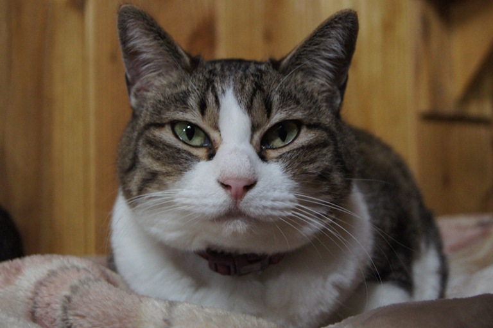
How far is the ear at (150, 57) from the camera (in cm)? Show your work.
Endpoints: (121, 5), (173, 80)
Real size ≈ 4.9 cm
Size in pixels = √((173 − 121)² + (80 − 5)²) = 91 px
Focal length ≈ 710 px
Depth = focal length × real size / size in pixels = 710 × 4.9 / 91 = 38.2 cm
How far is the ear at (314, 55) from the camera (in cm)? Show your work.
Endpoints: (357, 13), (306, 85)
Real size ≈ 4.7 cm
Size in pixels = √((357 − 306)² + (85 − 13)²) = 88 px
Depth = focal length × real size / size in pixels = 710 × 4.7 / 88 = 37.9 cm
